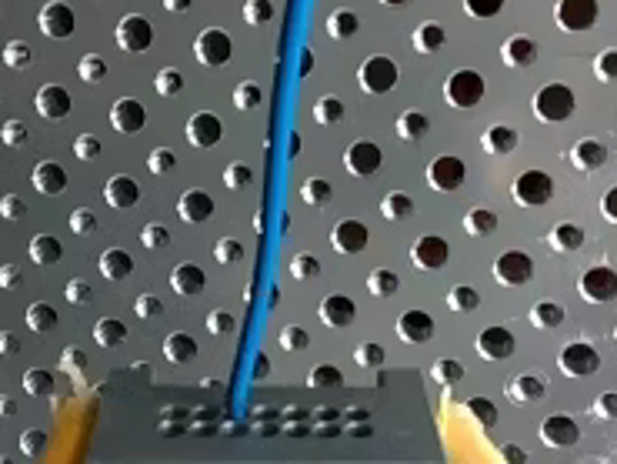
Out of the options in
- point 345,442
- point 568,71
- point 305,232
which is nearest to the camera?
point 345,442

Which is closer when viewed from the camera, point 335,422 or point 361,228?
point 335,422

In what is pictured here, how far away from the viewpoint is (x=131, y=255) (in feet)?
0.86

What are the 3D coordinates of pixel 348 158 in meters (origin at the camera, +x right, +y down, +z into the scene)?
(0.010, -0.018, 0.246)

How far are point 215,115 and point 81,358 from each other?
8.0 cm

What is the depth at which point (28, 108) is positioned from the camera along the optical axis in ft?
0.84

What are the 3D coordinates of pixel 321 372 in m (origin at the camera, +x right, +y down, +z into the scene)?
(0.004, 0.038, 0.269)

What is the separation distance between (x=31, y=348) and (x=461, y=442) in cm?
18.0

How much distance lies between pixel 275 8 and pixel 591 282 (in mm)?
101

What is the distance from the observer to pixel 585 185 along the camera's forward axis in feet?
0.78

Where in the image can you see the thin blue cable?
[285, 148]

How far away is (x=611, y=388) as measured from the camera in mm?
251

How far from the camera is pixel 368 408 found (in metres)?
0.12

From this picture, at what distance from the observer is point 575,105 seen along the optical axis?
0.768 feet

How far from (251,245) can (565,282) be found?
7.7 centimetres

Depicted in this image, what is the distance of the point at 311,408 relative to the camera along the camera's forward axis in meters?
0.12

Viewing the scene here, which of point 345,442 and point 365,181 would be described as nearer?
point 345,442

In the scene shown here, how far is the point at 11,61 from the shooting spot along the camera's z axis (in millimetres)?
254

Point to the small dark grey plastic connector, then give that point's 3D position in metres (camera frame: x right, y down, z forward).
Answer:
(265, 428), at (-0.005, 0.023, 0.118)
